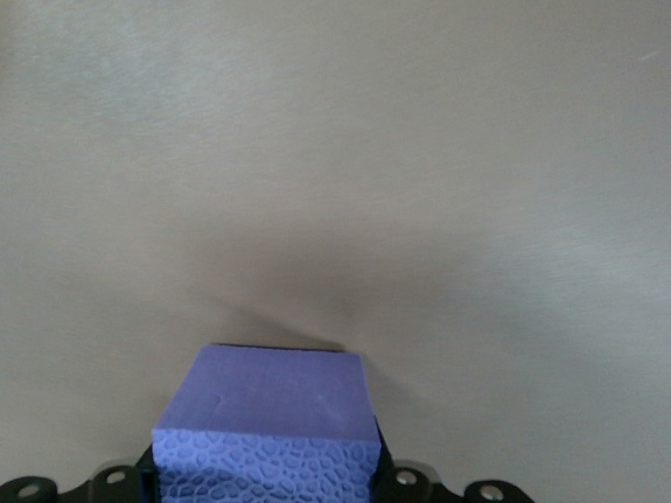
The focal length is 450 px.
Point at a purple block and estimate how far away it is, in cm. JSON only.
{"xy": [267, 445], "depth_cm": 11.9}
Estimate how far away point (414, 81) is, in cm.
15.7
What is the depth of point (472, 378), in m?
0.180
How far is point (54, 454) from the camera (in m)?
0.185
